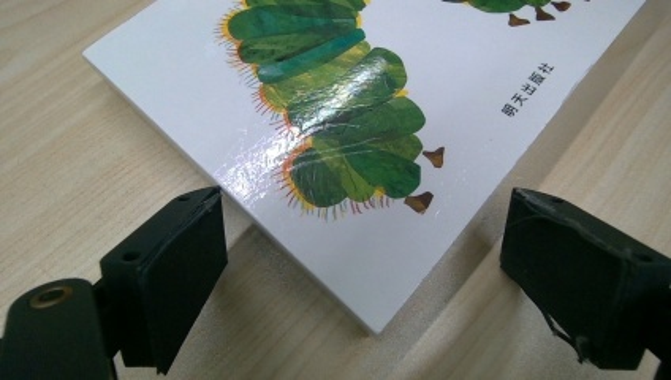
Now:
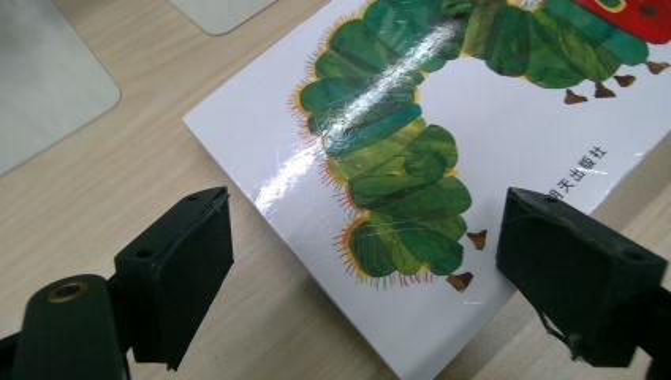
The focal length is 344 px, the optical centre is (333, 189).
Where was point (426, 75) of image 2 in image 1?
[368, 1]
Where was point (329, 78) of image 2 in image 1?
[262, 6]
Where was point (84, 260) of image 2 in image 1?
out of view
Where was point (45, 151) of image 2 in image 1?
out of view
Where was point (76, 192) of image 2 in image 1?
out of view
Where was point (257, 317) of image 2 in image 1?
hidden
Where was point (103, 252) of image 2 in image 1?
out of view
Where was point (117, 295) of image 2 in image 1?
on the gripper
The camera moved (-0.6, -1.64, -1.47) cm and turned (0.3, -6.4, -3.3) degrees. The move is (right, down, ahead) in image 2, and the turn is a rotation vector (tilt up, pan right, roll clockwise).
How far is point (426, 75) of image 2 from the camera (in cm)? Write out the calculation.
In image 1: (368, 1)
Lens distortion: small
Without the rotation = (368, 1) rotated by (-0.3, 6.4, 3.3) degrees = (418, 3)
Shift in y = 3 − 75 = -72 px
Pixels from centre = 3 − 189 = -186 px
Depth = (focal length × move down − pixels from centre × move ahead) / shift = (344 × (-1.64) − (-186) × (-1.47)) / (-72) = (-564.16 − 273.42) / (-72) = -837.58 / (-72) = 11.6 cm
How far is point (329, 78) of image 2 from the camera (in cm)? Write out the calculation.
In image 1: (262, 6)
Lens distortion: small
Without the rotation = (262, 6) rotated by (-0.3, 6.4, 3.3) degrees = (312, 8)
Shift in y = 8 − 78 = -70 px
Pixels from centre = 8 − 189 = -181 px
Depth = (focal length × move down − pixels from centre × move ahead) / shift = (344 × (-1.64) − (-181) × (-1.47)) / (-70) = (-564.16 − 266.07) / (-70) = -830.23 / (-70) = 11.9 cm
